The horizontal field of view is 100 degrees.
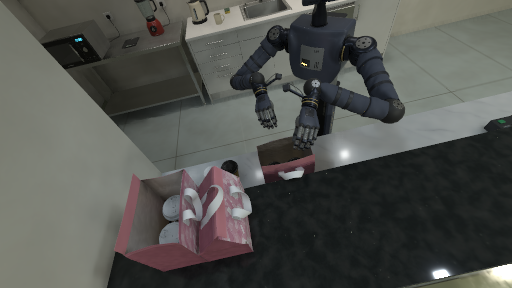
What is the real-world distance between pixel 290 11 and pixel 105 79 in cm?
268.7

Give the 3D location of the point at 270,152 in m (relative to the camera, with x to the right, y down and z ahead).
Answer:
(0.075, 0.044, 1.116)

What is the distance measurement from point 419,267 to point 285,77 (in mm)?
2651

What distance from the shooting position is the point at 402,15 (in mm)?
3113

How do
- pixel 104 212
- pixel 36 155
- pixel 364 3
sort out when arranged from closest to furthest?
pixel 36 155 < pixel 104 212 < pixel 364 3

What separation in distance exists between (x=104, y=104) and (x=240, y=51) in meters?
2.297

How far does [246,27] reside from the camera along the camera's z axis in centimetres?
233.4

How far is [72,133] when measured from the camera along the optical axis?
0.753m

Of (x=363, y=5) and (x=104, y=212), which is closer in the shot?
(x=104, y=212)

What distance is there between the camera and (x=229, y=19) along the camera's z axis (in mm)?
2435

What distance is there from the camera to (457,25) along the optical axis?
10.655 ft

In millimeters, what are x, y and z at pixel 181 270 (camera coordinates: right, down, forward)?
(-255, 433, 740)

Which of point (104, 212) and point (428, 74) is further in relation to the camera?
point (428, 74)

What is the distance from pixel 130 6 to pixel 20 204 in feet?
9.043

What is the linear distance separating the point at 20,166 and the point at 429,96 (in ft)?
10.653

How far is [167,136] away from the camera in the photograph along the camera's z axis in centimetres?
272.0

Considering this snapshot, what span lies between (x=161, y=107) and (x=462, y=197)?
10.653 ft

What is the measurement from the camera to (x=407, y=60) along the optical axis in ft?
9.555

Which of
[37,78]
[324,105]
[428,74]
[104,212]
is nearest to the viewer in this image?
[37,78]

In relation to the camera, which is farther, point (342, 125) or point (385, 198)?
point (342, 125)

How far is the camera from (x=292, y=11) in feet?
7.531

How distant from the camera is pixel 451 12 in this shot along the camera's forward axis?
3.202 metres

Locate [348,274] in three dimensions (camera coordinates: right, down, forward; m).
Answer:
(0.282, 0.397, 0.658)
